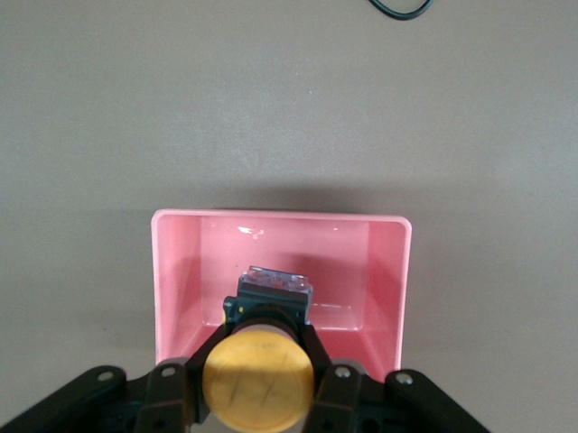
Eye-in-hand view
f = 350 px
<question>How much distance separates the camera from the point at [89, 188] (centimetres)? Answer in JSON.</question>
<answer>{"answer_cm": 26.2}</answer>
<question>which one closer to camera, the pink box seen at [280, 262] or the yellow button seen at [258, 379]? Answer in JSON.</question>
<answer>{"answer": "yellow button"}</answer>
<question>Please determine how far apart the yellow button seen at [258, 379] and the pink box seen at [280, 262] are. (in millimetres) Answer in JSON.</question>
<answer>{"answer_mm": 151}</answer>
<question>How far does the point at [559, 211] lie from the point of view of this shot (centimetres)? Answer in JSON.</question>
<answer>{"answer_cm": 26.2}</answer>
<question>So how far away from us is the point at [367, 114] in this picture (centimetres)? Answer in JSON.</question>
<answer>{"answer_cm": 25.3}</answer>
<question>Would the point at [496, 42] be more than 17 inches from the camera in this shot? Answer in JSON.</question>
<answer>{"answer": false}</answer>
